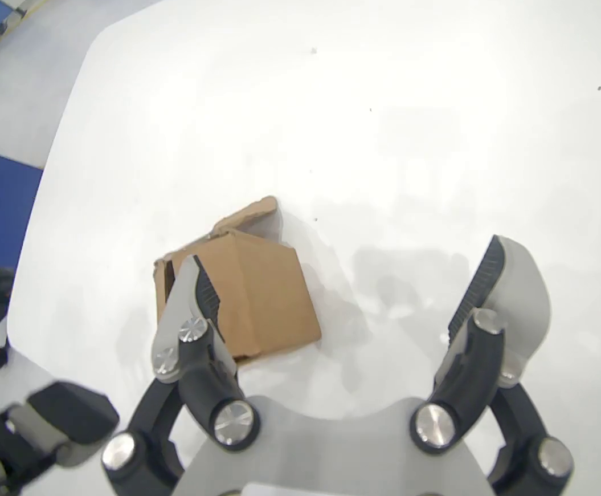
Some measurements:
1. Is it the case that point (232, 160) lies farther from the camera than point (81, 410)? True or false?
true
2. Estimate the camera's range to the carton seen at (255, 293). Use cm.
approx. 16.6 cm
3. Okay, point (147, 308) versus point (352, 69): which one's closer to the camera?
point (352, 69)
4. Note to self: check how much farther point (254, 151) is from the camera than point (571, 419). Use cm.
approx. 14.9 cm
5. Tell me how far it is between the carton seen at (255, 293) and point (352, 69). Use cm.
approx. 23.3 cm
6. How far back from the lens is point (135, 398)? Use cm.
approx. 30.5 cm
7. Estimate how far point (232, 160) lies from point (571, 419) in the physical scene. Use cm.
approx. 34.4 cm
